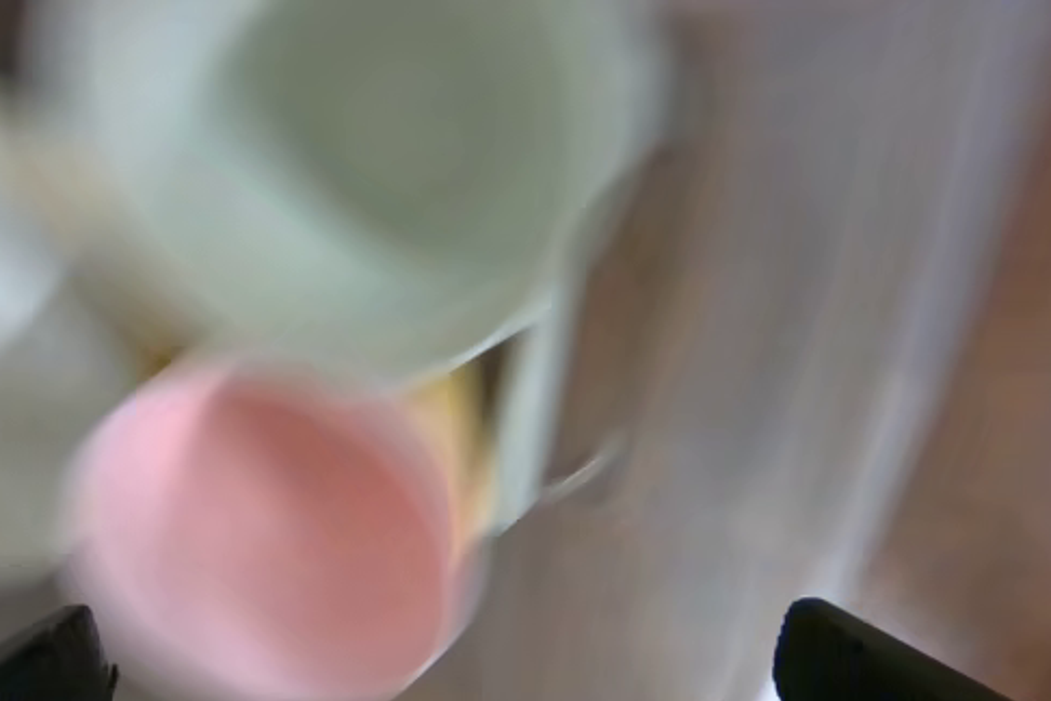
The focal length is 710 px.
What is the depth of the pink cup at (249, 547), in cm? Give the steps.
Real span: about 7.2 cm
Edge pixels: (78, 547), (450, 547)
Span in the image = 450 - 78 = 372 px
Distance from the camera = focal length * real span / span in the image = 710 * 7.2 / 372 = 13.7 cm
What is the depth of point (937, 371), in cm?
21.3
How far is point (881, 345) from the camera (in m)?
0.212
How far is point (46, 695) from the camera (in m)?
0.081
